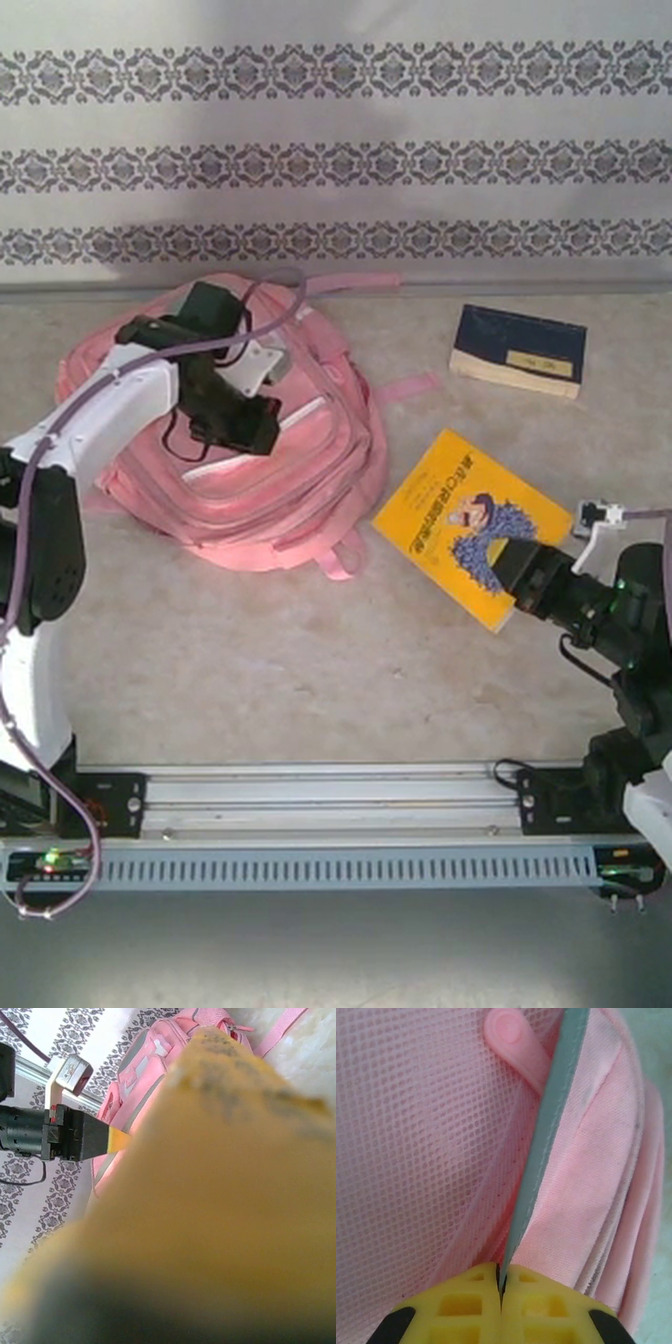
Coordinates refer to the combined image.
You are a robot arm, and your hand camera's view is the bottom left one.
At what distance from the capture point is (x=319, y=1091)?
0.892ft

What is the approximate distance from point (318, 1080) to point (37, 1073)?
849 mm

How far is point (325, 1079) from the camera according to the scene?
0.887 ft

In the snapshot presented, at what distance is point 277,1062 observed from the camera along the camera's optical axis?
13.45 inches

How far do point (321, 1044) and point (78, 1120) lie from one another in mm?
291

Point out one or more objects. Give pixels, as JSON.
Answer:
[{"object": "bag", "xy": [144, 1057]}]

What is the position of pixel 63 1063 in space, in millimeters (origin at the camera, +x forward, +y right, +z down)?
(340, -125, -135)

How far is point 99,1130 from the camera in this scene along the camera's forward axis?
0.347 m

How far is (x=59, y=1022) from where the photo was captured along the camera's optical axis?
0.709 metres

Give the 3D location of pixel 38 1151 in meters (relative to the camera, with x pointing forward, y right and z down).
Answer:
(0.342, -0.156, -0.030)

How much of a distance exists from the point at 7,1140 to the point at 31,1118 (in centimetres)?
3.8

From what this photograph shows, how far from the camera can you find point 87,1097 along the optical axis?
952 mm

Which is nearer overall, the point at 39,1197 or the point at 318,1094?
the point at 318,1094

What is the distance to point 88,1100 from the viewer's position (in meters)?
0.956

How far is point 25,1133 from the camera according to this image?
33.3 centimetres

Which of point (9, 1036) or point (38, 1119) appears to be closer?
point (38, 1119)

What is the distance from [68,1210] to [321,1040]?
77.8 centimetres

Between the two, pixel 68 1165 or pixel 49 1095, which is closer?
pixel 49 1095
